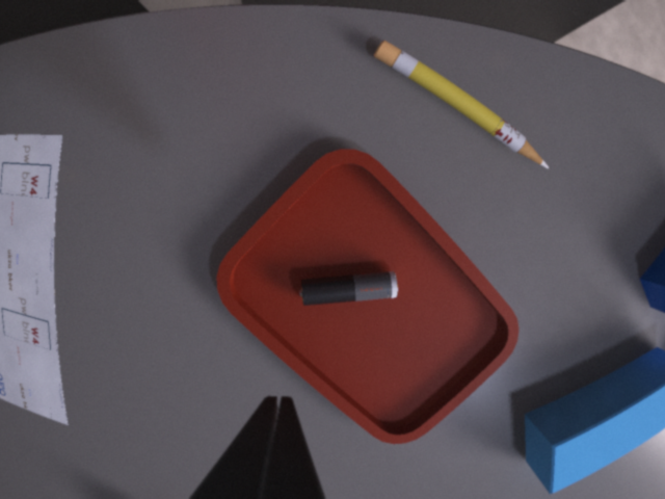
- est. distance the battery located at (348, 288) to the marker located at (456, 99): 0.118 m.
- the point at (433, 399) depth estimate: 0.227 m.
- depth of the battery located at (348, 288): 0.201 m.
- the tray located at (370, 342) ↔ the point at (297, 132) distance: 0.125 m.
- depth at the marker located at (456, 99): 0.195 m.
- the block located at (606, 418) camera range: 0.194 m.
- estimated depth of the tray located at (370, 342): 0.220 m.
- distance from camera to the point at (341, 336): 0.219 m.
